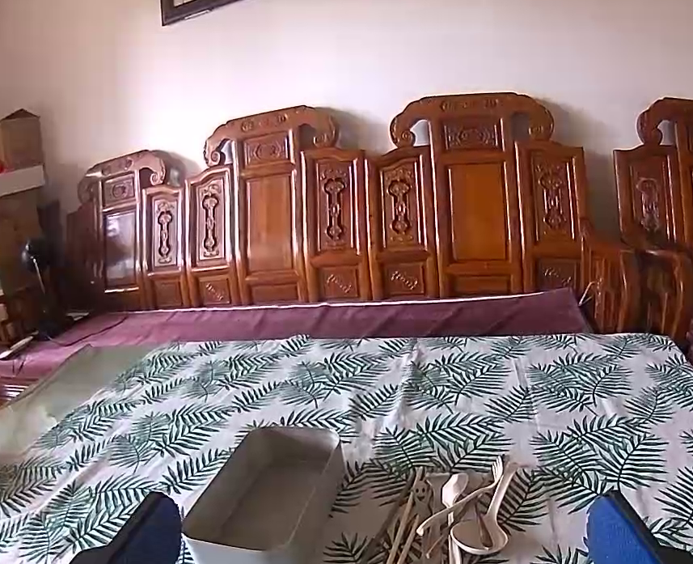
What is the distance between the camera and point (233, 73)?
A: 1.01 metres
B: 1.75 metres
Answer:
B: 1.75 metres
how far is point (447, 358) from point (338, 231) in real life
A: 0.90 metres
B: 0.49 metres
Answer:
A: 0.90 metres
Tell me how far into the scene point (197, 2) sits, measured from the camera.
A: 0.78 metres
B: 1.69 metres
Answer:
B: 1.69 metres
How much more depth does point (426, 292) have than point (447, 358)?
A: 1.31 metres
B: 0.74 metres
Answer:
B: 0.74 metres
Please determine how far apart point (196, 318) and point (233, 73) are.
A: 3.92 metres
B: 8.09 metres
C: 0.92 metres
D: 1.90 metres
Answer:
C: 0.92 metres
Which is the far one, point (431, 320) or point (196, 318)?
A: point (196, 318)
B: point (431, 320)
Answer:
A: point (196, 318)
How much distance separates the camera from point (338, 231)?
A: 1.67 metres
B: 3.51 metres
Answer:
A: 1.67 metres
